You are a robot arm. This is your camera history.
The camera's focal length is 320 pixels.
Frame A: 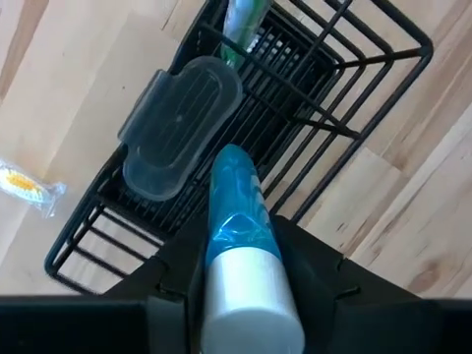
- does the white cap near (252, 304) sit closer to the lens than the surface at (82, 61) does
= yes
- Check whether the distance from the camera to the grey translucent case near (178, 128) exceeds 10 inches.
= no
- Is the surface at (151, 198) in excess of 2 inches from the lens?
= yes
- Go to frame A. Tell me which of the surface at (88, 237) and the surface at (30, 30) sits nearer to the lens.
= surface at (30, 30)
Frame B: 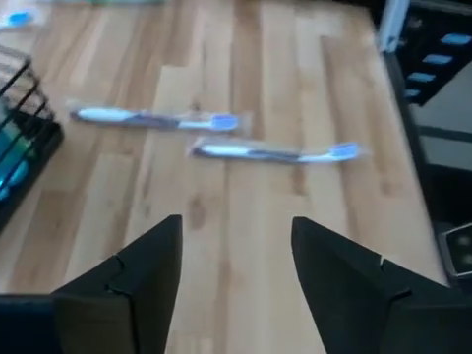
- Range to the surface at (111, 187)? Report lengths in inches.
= 12.1
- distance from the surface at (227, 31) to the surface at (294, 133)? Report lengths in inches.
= 7.5
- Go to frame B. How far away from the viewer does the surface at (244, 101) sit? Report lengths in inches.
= 15.6
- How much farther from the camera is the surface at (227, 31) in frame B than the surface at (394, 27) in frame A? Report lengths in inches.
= 9.7
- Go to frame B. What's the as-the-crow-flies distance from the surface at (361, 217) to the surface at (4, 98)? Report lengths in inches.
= 13.6
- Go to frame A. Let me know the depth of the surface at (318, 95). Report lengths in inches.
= 8.3
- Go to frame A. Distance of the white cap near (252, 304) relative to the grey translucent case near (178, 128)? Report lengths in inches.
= 2.9
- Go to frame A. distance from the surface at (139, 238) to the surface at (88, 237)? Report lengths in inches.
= 1.5
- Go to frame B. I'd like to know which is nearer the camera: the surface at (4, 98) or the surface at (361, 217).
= surface at (4, 98)
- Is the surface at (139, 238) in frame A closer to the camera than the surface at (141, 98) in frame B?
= yes
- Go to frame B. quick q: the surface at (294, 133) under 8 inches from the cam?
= no
